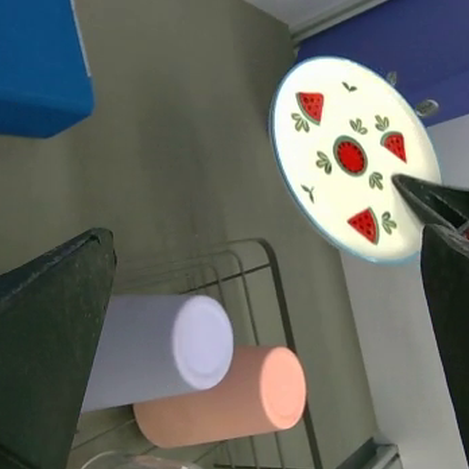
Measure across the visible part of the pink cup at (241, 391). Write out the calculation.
True size ~ 14.4 cm
Endpoints: (135, 409), (305, 381)
Size in the image = sqrt((305 - 135)**2 + (409 - 381)**2) = 172 px
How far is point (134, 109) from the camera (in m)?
0.574
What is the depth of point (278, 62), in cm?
88.6
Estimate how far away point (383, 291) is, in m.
0.858
